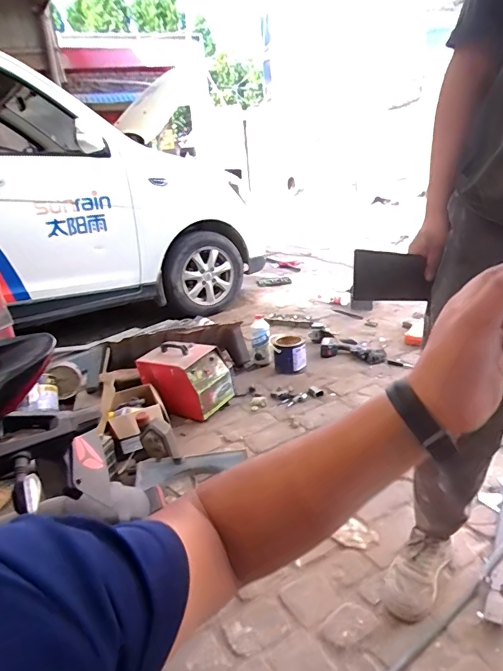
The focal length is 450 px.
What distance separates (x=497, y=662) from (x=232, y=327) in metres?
1.545

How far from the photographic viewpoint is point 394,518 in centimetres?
129.9

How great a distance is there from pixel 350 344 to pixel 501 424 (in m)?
1.527

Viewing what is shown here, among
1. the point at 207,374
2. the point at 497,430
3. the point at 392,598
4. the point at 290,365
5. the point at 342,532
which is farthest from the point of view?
the point at 290,365

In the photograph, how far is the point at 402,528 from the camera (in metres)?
1.232

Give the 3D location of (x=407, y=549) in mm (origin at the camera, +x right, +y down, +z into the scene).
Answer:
(380, 519, 1089)

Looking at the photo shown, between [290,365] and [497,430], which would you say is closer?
[497,430]

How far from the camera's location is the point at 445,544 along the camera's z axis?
3.589 ft

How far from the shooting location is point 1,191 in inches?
97.37

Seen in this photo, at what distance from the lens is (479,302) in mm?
338

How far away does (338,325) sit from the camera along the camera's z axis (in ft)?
9.183

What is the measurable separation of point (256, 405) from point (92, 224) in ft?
5.154

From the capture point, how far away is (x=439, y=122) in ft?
2.705

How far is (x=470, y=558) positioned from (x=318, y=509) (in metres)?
0.987

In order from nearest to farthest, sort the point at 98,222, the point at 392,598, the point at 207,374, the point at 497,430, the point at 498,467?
the point at 497,430, the point at 392,598, the point at 498,467, the point at 207,374, the point at 98,222

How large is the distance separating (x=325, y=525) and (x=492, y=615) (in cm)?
84.1

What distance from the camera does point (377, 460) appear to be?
1.272ft

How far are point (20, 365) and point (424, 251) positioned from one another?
72.9 cm

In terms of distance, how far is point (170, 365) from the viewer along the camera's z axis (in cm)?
188.8

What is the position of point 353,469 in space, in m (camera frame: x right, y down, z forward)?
(0.090, 0.119, 0.397)

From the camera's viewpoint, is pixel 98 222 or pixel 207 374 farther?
pixel 98 222

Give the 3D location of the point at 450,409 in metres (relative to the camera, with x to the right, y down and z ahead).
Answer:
(0.160, 0.059, 0.360)
